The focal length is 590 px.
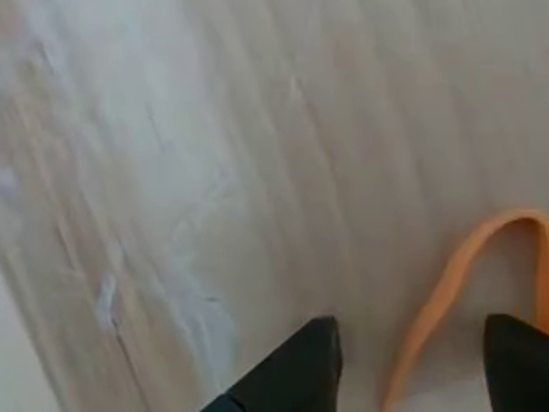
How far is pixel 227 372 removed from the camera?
109 mm

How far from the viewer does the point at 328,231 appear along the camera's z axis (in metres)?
0.105

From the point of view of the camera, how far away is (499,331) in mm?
93

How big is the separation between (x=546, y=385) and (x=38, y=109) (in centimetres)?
9.2

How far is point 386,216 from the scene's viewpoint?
4.08 inches

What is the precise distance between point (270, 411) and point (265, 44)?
0.061m

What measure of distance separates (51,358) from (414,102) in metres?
0.080

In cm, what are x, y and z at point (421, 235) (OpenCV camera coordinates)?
(2.7, 0.5, 10.4)

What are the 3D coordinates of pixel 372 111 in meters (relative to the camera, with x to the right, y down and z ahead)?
(0.017, -0.016, 0.102)

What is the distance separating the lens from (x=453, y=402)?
0.348 ft

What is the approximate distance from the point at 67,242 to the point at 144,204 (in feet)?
0.050

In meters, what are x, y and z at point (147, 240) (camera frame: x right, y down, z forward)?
(-0.022, 0.006, 0.107)

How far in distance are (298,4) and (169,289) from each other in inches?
2.15

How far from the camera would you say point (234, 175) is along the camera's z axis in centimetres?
10.5

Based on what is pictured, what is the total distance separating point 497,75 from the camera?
0.100m

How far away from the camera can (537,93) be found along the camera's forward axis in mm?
99

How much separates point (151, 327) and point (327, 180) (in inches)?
1.63

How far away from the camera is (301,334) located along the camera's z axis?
0.095 m
